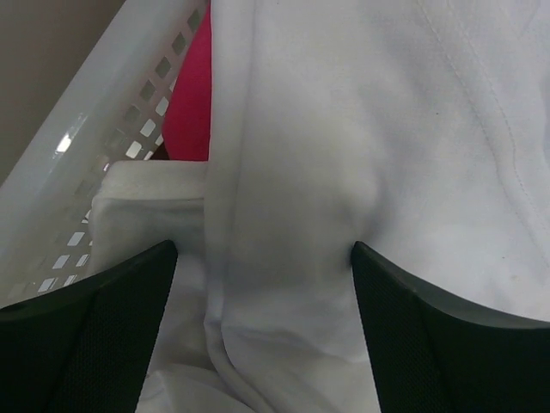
1. Out of the slatted basket at pixel (94, 112) and the spot at (371, 378), which one is the farther away?
The spot at (371, 378)
2. Distance between the bright pink t-shirt at pixel (189, 103) and the white t-shirt at pixel (344, 129) please
(in metres) Roughly is fine.
0.06 metres
3. how far past the white t-shirt at pixel (344, 129) is the spot at (332, 342), depth-wise
(in metres) Roughly is fine.
0.03 metres
4. Is the bright pink t-shirt at pixel (189, 103) out past 0.073 metres from the camera? (Y/N)
Y
5. Report the depth value at the spot at (137, 103). (in metres) Roughly is fine.
0.12 metres
6. Compute the norm of the vector from the spot at (367, 224) to the slatted basket at pixel (94, 112). (in metres) Roughly is fine.
0.10 metres
